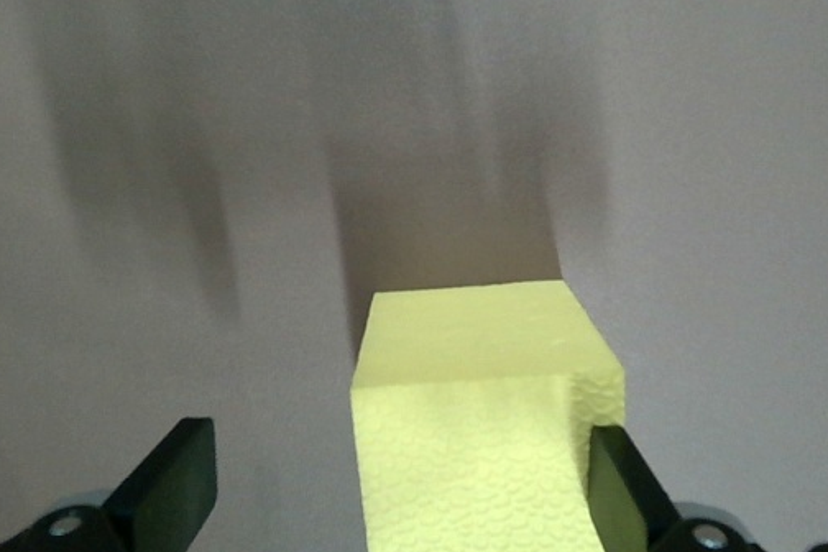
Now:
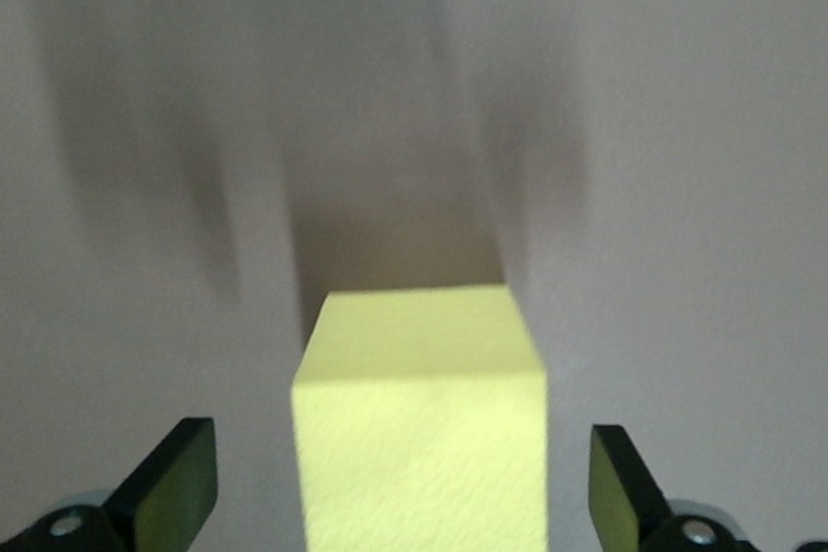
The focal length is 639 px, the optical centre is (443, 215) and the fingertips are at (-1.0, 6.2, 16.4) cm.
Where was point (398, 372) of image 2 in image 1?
[463, 373]
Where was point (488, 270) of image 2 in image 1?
[540, 266]
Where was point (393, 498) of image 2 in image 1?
[461, 506]
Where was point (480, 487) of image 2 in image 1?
[554, 492]
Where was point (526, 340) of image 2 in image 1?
[596, 336]
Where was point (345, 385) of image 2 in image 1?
[407, 387]
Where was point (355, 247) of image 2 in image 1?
[394, 246]
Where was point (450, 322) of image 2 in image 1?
[509, 320]
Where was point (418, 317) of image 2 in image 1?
[473, 315]
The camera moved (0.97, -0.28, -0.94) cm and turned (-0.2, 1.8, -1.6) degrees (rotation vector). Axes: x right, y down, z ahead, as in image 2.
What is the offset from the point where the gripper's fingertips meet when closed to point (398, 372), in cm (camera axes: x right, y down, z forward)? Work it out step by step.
In image 1: (463, 373)
Lens distortion: small
Without the rotation = (463, 373) rotated by (0.2, -1.8, 1.6) degrees = (439, 371)
Shift in x = 439 - 398 = 41 px
Pixels from centre = 439 - 443 = -4 px
Depth = (focal length * move right - pixels from centre * move ahead) / shift = (639 * 0.97 - (-4) * (-0.94)) / 41 = (619.83 - 3.76) / 41 = 616.07 / 41 = 15.0 cm
Right of the camera = (x - centre x) * depth / focal length = (398 - 443) * 15.0 / 639 = -1.1 cm
Down from the camera = (y - centre y) * depth / focal length = (372 - 215) * 15.0 / 639 = 3.7 cm
From the fingertips = (right, down, depth) - fingertips = (-1.1, 3.7, 15.0) - (-1.0, 6.2, 16.4) = (-0.1, -2.5, -1.4) cm
Between the fingers? no
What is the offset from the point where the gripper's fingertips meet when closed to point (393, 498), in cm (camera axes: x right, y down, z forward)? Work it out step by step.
In image 1: (461, 506)
Lens distortion: small
Without the rotation = (461, 506) rotated by (0.2, -1.8, 1.6) degrees = (433, 503)
Shift in x = 433 - 393 = 40 px
Pixels from centre = 433 - 443 = -10 px
Depth = (focal length * move right - pixels from centre * move ahead) / shift = (639 * 0.97 - (-10) * (-0.94)) / 40 = (619.83 - 9.4) / 40 = 610.43 / 40 = 15.3 cm
Right of the camera = (x - centre x) * depth / focal length = (393 - 443) * 15.3 / 639 = -1.2 cm
Down from the camera = (y - centre y) * depth / focal length = (498 - 215) * 15.3 / 639 = 6.8 cm
From the fingertips = (right, down, depth) - fingertips = (-1.2, 6.8, 15.3) - (-1.0, 6.2, 16.4) = (-0.2, 0.6, -1.1) cm
Between the fingers? yes
